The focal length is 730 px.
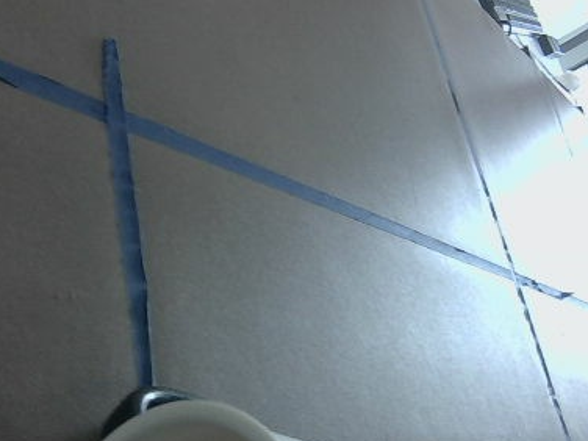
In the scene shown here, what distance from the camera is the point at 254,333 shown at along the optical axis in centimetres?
30.3

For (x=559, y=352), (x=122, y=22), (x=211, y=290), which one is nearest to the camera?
(x=211, y=290)

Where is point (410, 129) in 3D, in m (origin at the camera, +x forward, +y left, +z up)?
(0.540, -0.086, 0.067)

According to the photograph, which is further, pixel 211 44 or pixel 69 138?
pixel 211 44

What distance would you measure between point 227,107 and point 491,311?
266 millimetres

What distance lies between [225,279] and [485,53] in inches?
23.44

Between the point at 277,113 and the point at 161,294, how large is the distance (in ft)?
0.52

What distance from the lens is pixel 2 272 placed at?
22.3cm

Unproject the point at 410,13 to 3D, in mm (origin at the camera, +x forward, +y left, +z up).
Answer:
(653, -103, 182)

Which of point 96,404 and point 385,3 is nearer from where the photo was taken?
point 96,404

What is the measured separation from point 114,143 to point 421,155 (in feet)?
0.97

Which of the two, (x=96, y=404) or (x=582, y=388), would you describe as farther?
(x=582, y=388)

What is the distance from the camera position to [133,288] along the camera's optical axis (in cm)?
26.2

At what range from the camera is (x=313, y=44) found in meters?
0.47

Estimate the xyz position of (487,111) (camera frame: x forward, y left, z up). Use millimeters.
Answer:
(721, -191, 107)

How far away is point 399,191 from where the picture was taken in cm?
47.9

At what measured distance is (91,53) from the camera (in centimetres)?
30.0

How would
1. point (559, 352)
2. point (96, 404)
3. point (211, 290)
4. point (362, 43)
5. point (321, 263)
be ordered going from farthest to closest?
point (559, 352) > point (362, 43) > point (321, 263) > point (211, 290) > point (96, 404)

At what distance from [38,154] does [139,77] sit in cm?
7.7

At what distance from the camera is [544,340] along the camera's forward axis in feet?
1.91

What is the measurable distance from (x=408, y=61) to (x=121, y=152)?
0.36m

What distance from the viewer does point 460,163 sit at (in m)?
0.60

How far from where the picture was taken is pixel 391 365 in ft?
1.24
